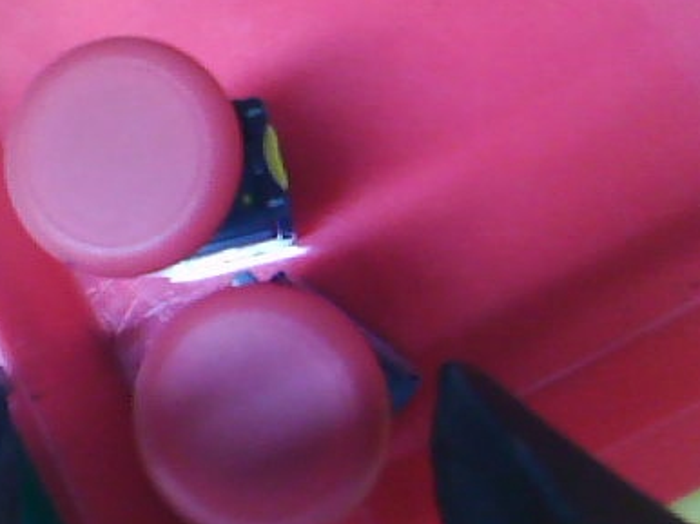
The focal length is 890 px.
Would lining up on the red plastic tray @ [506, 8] mean heading right?
Yes.
To point my fingers straight at the red plastic tray, up or down in my image?
The answer is up.
